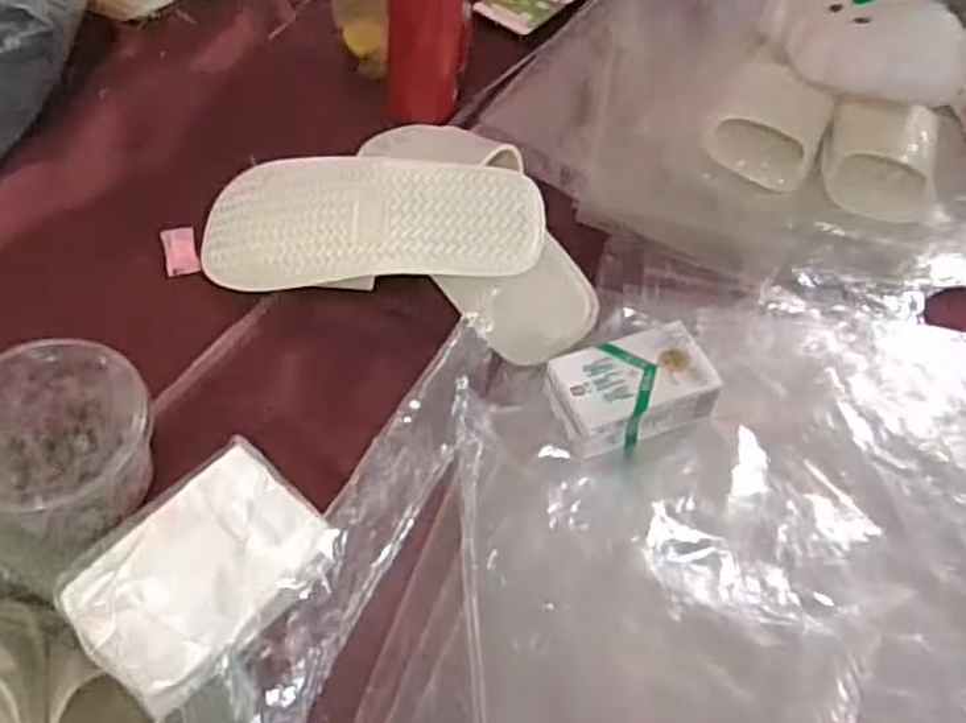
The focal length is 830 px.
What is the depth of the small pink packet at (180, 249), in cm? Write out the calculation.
Opposite edges: (175, 227), (183, 276)
True size parallel to the image plane ≈ 3.9 cm
Size in the image = √((183 − 175)² + (276 − 227)²) = 50 px
Distance = focal length × true size ÷ size in the image = 830 × 3.9 ÷ 50 = 64.7 cm
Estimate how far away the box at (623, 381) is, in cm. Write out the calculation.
Opposite edges: (555, 413), (711, 361)
True size parallel to the image plane ≈ 11.7 cm
Size in the image = √((711 − 555)² + (413 − 361)²) = 164 px
Distance = focal length × true size ÷ size in the image = 830 × 11.7 ÷ 164 = 59.2 cm
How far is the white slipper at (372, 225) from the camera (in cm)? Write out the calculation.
Opposite edges: (204, 229), (545, 209)
True size parallel to the image plane ≈ 26.7 cm
Size in the image = √((545 − 204)² + (229 − 209)²) = 342 px
Distance = focal length × true size ÷ size in the image = 830 × 26.7 ÷ 342 = 64.8 cm
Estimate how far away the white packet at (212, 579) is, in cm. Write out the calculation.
Opposite edges: (95, 664), (289, 483)
True size parallel to the image plane ≈ 15.0 cm
Size in the image = √((289 − 95)² + (664 − 483)²) = 265 px
Distance = focal length × true size ÷ size in the image = 830 × 15.0 ÷ 265 = 47.0 cm
